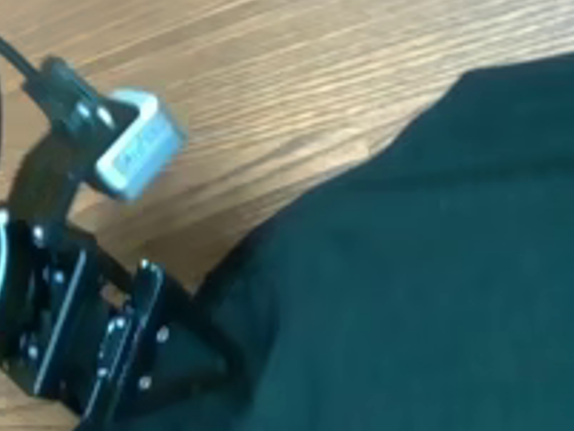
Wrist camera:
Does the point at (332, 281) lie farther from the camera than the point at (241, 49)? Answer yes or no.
No.
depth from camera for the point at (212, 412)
45.9 cm.
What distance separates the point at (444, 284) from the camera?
43.0 cm.
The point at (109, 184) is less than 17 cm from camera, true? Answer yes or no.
No.
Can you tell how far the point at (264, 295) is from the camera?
46.9 cm.
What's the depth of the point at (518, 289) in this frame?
41.4 cm.
